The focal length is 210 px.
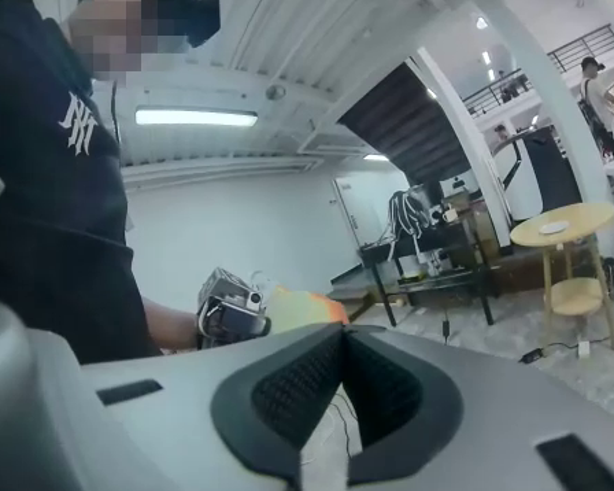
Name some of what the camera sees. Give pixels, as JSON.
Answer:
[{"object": "bread", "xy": [304, 310]}, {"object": "round wooden side table", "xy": [565, 229]}]

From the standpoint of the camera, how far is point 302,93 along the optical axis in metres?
1.722

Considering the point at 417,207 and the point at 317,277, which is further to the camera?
the point at 317,277

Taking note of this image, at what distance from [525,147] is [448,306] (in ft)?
5.247

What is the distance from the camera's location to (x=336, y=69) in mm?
1612

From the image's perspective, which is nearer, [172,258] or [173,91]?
[173,91]

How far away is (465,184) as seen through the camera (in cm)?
195.1

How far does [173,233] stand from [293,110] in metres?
2.133

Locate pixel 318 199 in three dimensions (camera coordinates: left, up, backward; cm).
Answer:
(-20.0, 82.8, -365.7)

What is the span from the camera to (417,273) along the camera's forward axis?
5.744 ft

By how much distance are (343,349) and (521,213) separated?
87.31 inches

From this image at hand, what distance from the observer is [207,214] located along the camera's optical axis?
8.977ft

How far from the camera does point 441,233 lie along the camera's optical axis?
119.7 cm

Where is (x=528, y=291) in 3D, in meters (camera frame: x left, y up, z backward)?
(-1.781, -0.443, -1.102)

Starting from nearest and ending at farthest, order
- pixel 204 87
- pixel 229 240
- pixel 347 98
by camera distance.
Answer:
pixel 204 87 < pixel 347 98 < pixel 229 240

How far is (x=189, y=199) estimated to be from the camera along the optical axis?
2658mm

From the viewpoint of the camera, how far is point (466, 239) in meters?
1.101

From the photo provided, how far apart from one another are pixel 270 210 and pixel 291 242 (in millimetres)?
582
